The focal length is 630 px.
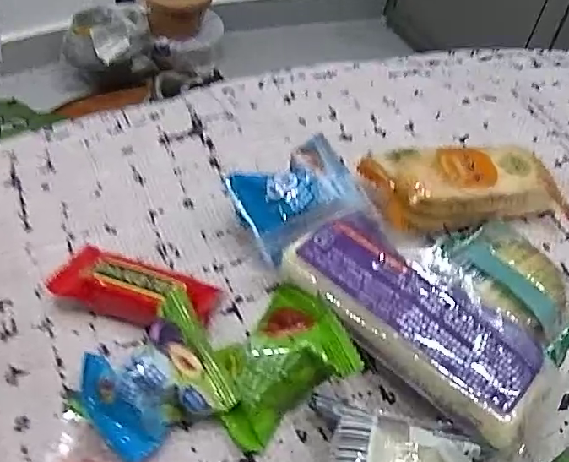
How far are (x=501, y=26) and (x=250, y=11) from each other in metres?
0.553

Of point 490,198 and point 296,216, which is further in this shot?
point 490,198

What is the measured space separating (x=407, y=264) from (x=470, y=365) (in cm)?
4.8

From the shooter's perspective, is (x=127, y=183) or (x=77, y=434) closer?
(x=77, y=434)

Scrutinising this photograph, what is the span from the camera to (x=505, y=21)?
3.928ft

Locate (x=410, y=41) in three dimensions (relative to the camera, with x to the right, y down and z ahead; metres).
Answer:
(0.293, -0.472, 1.473)

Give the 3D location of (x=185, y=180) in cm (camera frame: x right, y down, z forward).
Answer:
(-5.0, -2.6, 31.2)

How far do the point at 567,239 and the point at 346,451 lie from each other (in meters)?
0.192

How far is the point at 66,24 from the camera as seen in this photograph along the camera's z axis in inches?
48.04

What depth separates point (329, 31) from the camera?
4.816 feet

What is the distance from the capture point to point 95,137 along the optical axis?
1.083 ft

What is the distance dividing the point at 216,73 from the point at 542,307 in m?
0.818

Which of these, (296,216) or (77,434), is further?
(296,216)

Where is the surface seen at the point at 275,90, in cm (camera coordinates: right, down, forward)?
(-0.7, -8.5, 37.5)

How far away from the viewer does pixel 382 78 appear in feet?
1.286

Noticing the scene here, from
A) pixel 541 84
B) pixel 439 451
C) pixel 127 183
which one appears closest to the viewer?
pixel 439 451

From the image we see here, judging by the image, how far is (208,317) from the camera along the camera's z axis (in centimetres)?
25.6

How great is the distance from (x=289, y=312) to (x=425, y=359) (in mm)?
53

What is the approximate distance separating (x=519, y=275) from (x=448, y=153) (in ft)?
0.243

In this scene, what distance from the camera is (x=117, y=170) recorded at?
30.8cm

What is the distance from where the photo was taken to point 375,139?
353 mm

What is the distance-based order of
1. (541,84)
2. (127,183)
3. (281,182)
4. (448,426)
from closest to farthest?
(448,426)
(281,182)
(127,183)
(541,84)

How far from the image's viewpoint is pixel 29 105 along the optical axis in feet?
3.709
